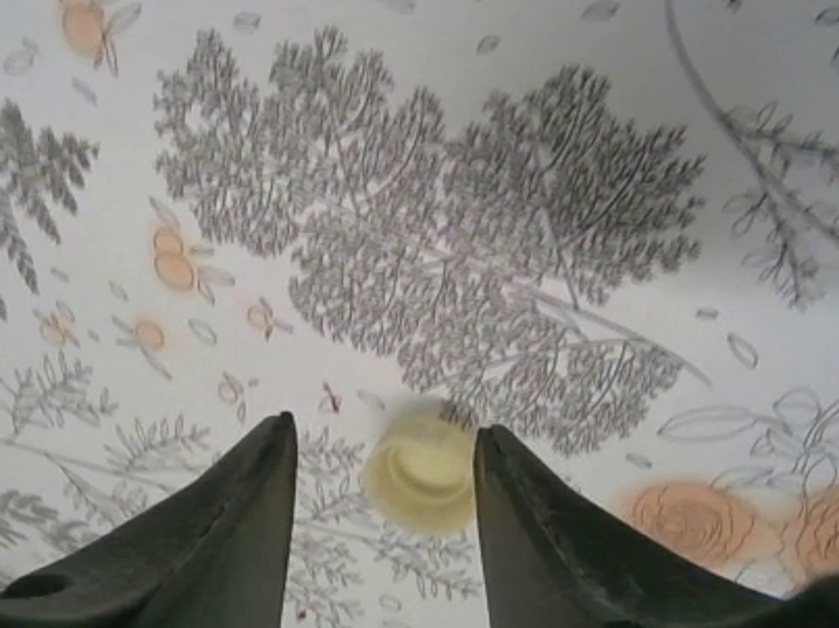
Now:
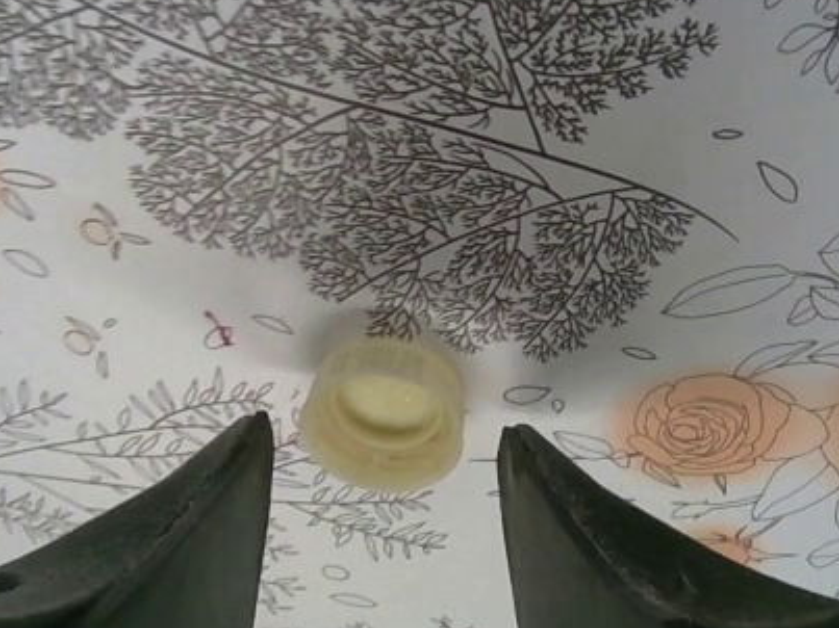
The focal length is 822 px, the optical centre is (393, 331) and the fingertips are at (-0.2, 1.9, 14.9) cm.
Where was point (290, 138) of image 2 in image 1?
[403, 273]
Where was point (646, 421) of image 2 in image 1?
[642, 513]
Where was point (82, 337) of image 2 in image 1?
[231, 390]
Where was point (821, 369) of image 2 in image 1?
[776, 492]
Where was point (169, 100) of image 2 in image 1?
[325, 238]
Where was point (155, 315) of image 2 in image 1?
[287, 381]
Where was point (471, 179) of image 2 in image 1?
[525, 319]
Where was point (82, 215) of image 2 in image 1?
[249, 305]
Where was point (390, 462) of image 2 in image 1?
[434, 514]
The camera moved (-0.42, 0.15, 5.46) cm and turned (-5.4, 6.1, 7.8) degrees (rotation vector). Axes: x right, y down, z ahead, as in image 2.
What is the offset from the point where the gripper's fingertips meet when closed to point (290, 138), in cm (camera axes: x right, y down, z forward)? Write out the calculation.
Match in image 1: (403, 273)
Lens distortion: small
With the camera's turn undone = (403, 273) rotated by (5.4, -6.1, -7.8) degrees = (302, 199)
Parallax in y = 199 − 138 = 61 px
Pixels from centre = 199 − 331 = -132 px
Depth = (focal length × move down − pixels from centre × move ahead) / parallax = (822 × 0.15 − (-132) × 5.46) / 61 = (123.3 − (-720.72)) / 61 = 844.02 / 61 = 13.8 cm
Right of the camera = (x − centre x) × depth / focal length = (290 − 393) × 13.8 / 822 = -1.7 cm
Down from the camera = (y − centre y) × depth / focal length = (138 − 331) × 13.8 / 822 = -3.2 cm
From the fingertips = (right, down, depth) − fingertips = (-1.7, -3.2, 13.8) − (-0.2, 1.9, 14.9) = (-1.5, -5.1, -1.1) cm
Would closing now pinch that exact spot? no
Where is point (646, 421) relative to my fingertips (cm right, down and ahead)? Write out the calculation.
Match in image 1: (642, 513)
Lens distortion: small
With the camera's turn undone = (642, 513) rotated by (5.4, -6.1, -7.8) degrees = (563, 402)
Parallax in x = 563 − 646 = -83 px
Pixels from centre = 563 − 393 = 170 px
Depth = (focal length × move right − pixels from centre × move ahead) / parallax = (822 × (-0.42) − 170 × 5.46) / (-83) = (-345.24 − 928.2) / (-83) = -1273.44 / (-83) = 15.3 cm
Right of the camera = (x − centre x) × depth / focal length = (646 − 393) × 15.3 / 822 = 4.7 cm
Down from the camera = (y − centre y) × depth / focal length = (421 − 331) × 15.3 / 822 = 1.7 cm
From the fingertips = (right, down, depth) − fingertips = (4.7, 1.7, 15.3) − (-0.2, 1.9, 14.9) = (4.9, -0.2, 0.4) cm
Would closing now pinch that exact spot? maybe
